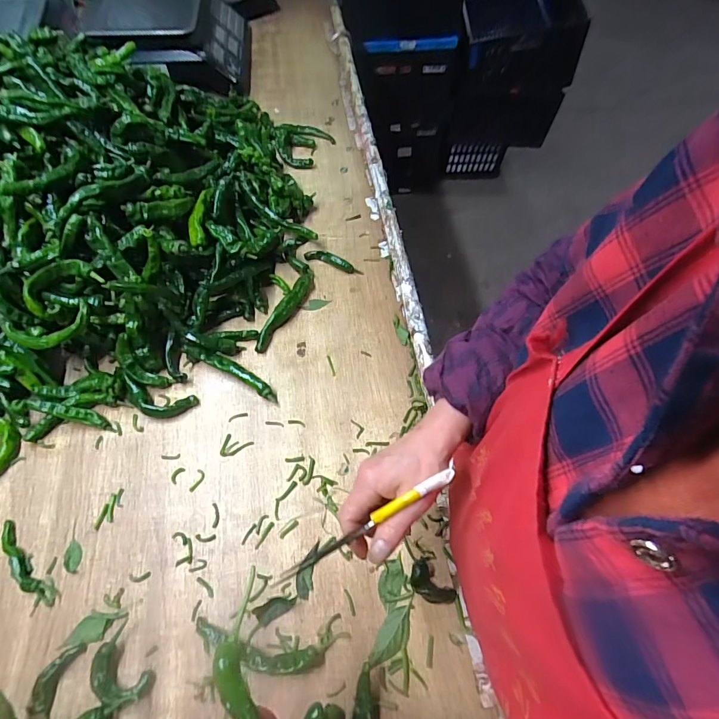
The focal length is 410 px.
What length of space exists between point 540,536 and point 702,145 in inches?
8.62

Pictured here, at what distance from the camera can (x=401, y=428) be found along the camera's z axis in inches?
22.78

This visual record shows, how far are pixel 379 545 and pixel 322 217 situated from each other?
2.051 feet

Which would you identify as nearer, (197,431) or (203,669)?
(203,669)

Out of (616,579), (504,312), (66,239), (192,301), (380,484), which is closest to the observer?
(616,579)

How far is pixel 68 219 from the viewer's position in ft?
1.74

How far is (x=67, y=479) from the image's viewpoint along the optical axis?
543 millimetres

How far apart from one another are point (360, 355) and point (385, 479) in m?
0.31

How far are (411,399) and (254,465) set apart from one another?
0.24 metres

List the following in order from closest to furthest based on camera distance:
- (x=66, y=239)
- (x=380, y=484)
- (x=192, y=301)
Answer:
(x=380, y=484) < (x=66, y=239) < (x=192, y=301)

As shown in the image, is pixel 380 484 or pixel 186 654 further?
pixel 186 654

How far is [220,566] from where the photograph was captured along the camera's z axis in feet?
1.62

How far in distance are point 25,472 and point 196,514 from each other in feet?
0.79

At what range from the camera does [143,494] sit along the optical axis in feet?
1.74

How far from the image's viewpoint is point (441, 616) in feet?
1.53

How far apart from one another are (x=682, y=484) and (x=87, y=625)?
574mm

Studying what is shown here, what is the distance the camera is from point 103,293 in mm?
570

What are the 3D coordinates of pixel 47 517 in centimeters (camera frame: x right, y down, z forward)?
(-39.2, 19.9, 51.9)

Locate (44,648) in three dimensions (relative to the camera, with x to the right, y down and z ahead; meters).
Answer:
(-0.346, 0.317, 0.453)

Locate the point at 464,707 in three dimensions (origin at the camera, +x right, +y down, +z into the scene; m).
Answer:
(0.109, 0.363, 0.430)

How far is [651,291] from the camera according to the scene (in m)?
0.21

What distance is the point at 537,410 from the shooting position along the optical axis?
10.42 inches
